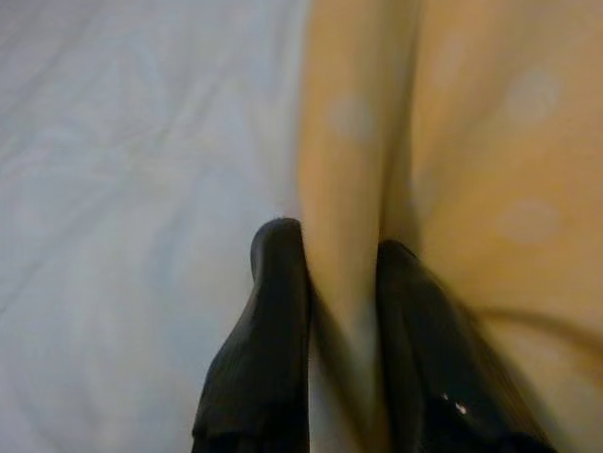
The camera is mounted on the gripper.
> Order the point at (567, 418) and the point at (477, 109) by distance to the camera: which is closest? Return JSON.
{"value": "point at (567, 418)"}
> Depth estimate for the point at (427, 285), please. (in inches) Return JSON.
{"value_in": 2.8}
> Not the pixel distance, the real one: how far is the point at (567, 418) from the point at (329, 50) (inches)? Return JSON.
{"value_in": 3.5}
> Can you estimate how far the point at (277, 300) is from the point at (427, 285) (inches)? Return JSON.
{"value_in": 1.0}
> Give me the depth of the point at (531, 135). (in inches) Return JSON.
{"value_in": 3.2}
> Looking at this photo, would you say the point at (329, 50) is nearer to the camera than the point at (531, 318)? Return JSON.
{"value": false}
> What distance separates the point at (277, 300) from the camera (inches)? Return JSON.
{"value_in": 2.7}
